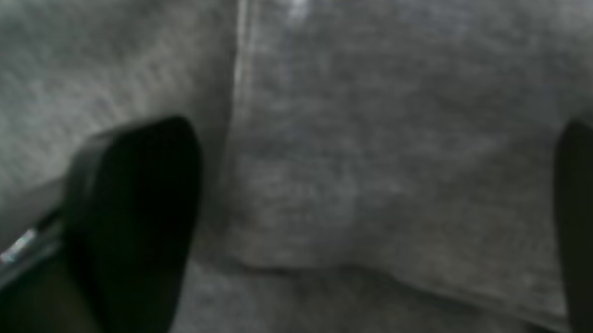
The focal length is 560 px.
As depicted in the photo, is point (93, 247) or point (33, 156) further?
point (33, 156)

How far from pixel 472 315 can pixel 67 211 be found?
7.9cm

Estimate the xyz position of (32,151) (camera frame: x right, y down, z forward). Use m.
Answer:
(-0.051, -0.003, 0.119)

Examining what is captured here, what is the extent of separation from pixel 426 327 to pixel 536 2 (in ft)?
0.22

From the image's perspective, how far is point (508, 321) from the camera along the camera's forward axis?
0.365ft

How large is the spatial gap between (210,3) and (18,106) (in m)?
0.04

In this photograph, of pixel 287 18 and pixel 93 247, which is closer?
pixel 93 247

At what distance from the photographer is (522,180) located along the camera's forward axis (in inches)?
4.26

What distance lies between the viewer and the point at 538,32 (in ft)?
0.33

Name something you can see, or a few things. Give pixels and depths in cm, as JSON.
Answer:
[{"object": "shirt", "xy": [385, 79], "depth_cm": 10.7}]

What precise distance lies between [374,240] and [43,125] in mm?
69

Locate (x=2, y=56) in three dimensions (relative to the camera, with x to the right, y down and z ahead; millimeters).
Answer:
(-56, -21, 121)

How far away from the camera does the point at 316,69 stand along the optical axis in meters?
0.11

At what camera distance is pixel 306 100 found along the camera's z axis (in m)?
0.11

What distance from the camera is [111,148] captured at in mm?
83

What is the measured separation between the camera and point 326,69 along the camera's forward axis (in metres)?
0.11

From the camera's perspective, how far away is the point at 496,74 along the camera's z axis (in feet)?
0.34
